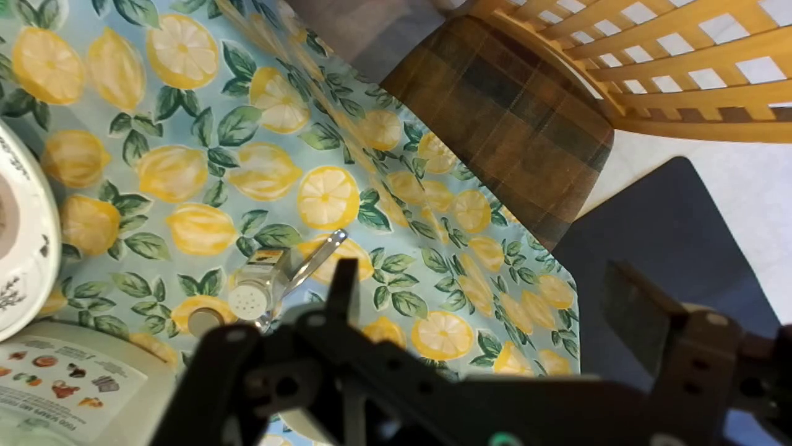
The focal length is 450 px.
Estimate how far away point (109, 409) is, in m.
0.490
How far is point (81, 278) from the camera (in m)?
0.563
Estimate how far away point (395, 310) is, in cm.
57.8
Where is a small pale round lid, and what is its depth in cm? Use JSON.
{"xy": [249, 296], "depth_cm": 45.7}
